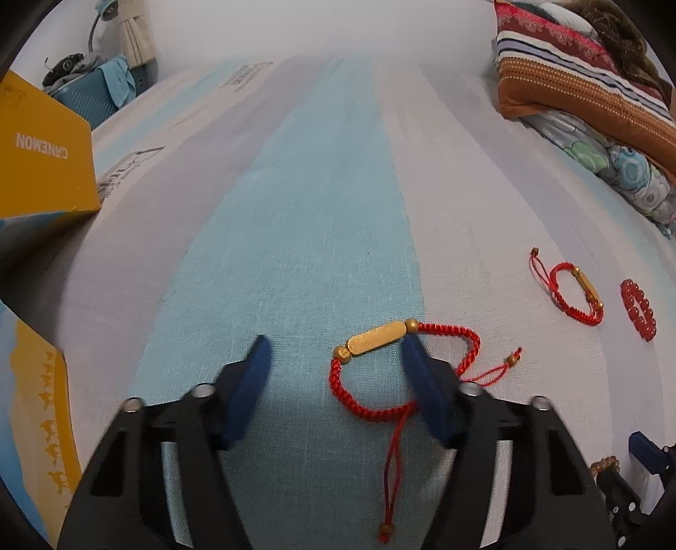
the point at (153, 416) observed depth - 0.06 m.
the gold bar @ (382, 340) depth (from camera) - 0.11 m.
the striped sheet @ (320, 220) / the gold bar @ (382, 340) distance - 0.09 m.
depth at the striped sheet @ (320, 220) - 0.17 m.
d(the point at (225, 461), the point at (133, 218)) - 0.21 m.
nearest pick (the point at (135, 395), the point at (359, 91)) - The point at (135, 395).
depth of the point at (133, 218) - 0.18 m.
